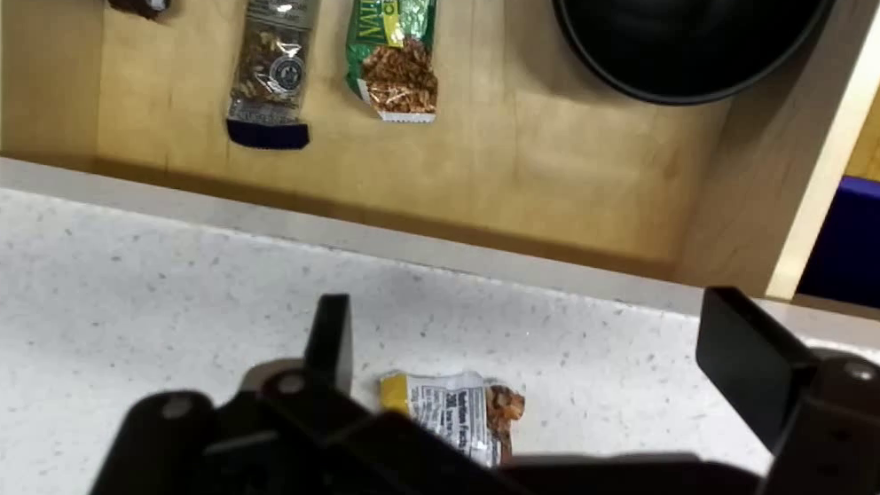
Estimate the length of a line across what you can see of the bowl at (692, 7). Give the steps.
Real size ≈ 11.2 cm
Edges: (557, 17), (822, 17)
Size in the image = 822 − 557 = 265 px
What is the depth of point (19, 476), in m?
0.249
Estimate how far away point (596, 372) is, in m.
0.235
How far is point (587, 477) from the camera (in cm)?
9.3
